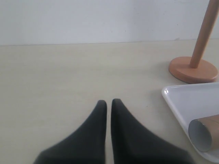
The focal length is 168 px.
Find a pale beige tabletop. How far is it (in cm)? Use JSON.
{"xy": [68, 75], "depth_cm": 48.6}
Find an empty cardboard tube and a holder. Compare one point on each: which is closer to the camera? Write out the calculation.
Empty cardboard tube: pixel (205, 132), depth ≈ 25.7 cm
Holder: pixel (193, 68), depth ≈ 48.5 cm
Comparison: 25.7 < 48.5
Closer: empty cardboard tube
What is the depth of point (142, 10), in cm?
62.9
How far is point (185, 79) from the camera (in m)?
0.458
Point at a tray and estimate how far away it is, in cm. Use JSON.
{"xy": [178, 99], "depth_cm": 39.5}
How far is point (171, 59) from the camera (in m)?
0.568
